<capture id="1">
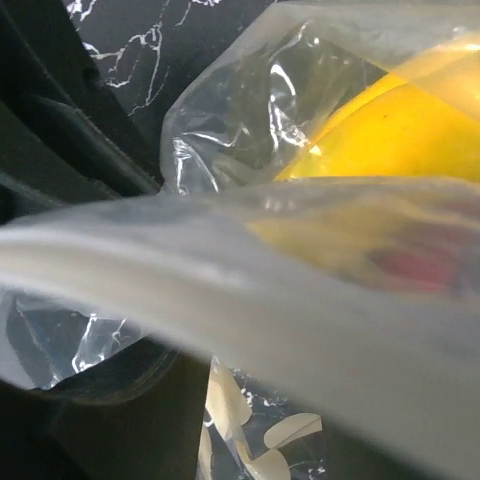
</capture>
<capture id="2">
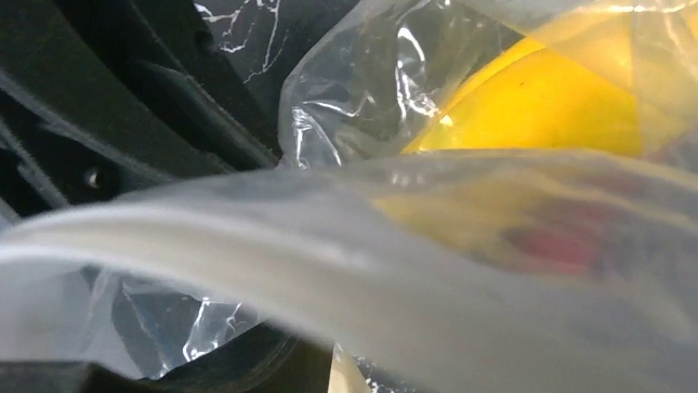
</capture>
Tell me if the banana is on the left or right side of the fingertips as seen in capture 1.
right
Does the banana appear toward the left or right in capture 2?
right
